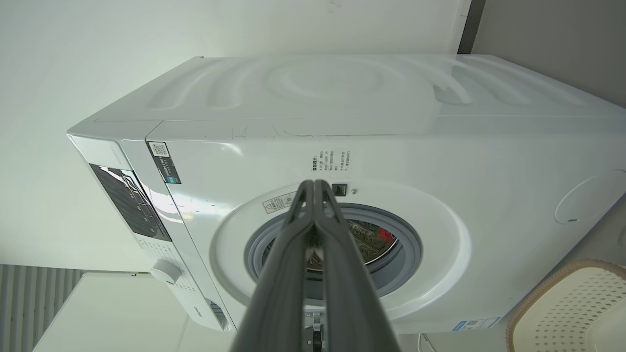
Which lies at the greater depth: the point at (413, 305) or the point at (541, 161)? Reply in plain English.
The point at (413, 305) is deeper.
Find which of the point at (417, 253) and the point at (78, 308) lies farther from the camera. Reply in plain English.
The point at (78, 308) is the more distant one.
Now find how far the point at (376, 51) is from the point at (417, 253). A rough figure will do. Reply in plain English.
0.66 m
Checking: how far is the point at (541, 161) from the point at (413, 305)? A rough figure will do. Reply in plain English.
0.42 m or so.
For this image, determine the depth of the point at (122, 338). A rough figure will do. Reply in plain English.
Roughly 1.18 m from the viewpoint.
